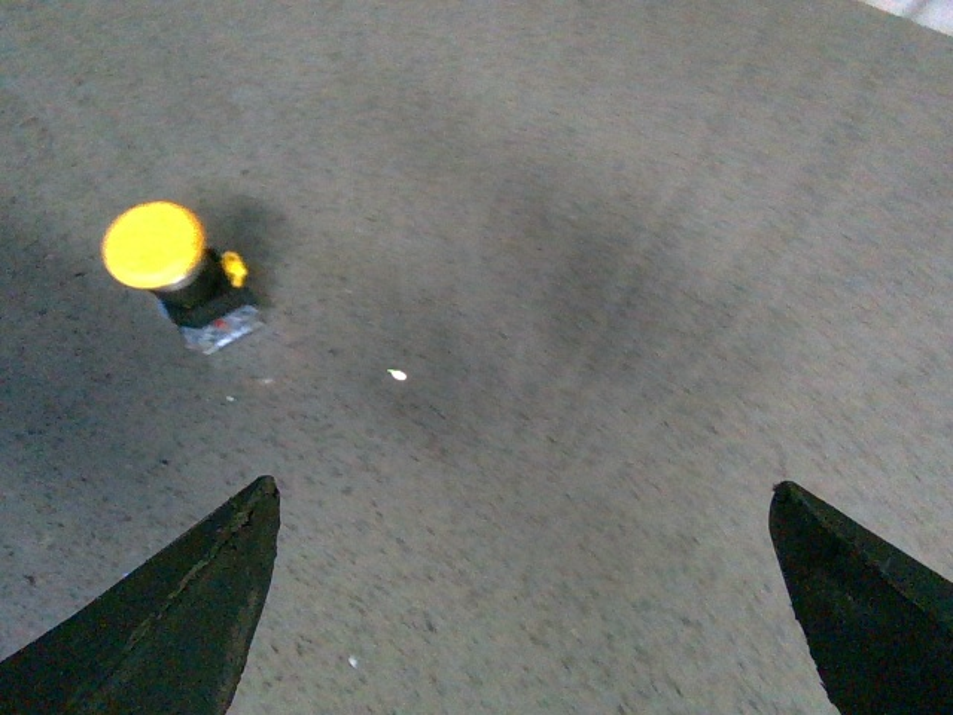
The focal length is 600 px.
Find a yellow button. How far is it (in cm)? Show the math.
Location: (154, 245)
Edge pixels: (101, 253), (203, 238)
Apparent span = √((203 − 101)² + (253 − 238)²) = 103 px
Real span ≈ 3.5 cm
Depth = focal length × real span ÷ apparent span = 600 × 3.5 ÷ 103 = 20.4 cm
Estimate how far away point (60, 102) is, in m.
0.318
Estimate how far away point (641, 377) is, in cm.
27.7
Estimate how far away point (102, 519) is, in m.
0.242
